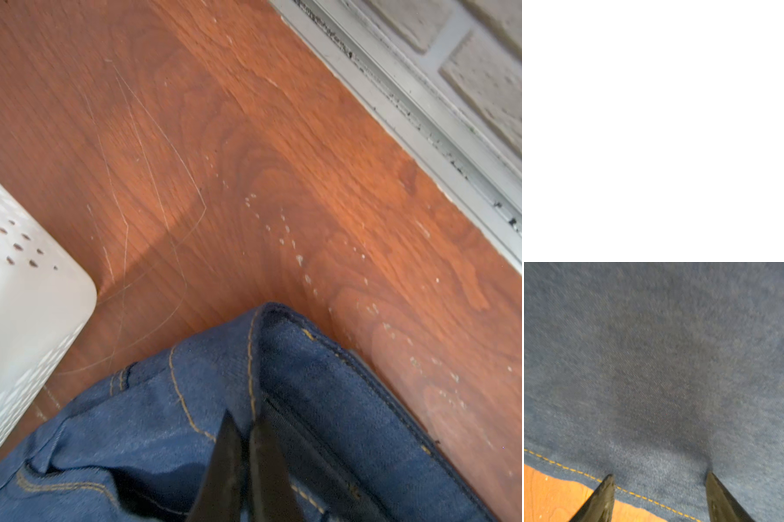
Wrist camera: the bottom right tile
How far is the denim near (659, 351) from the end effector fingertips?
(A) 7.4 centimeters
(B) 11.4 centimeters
A

